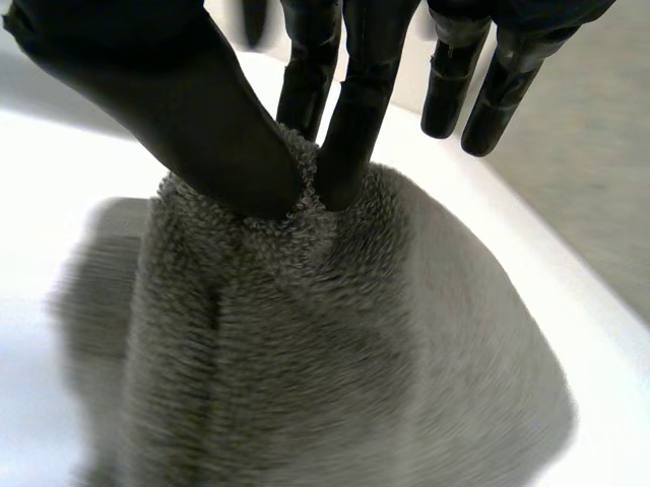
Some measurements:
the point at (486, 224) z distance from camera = 572 millimeters
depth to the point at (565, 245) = 671 millimeters
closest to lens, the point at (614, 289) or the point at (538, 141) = the point at (614, 289)
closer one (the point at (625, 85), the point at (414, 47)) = the point at (625, 85)
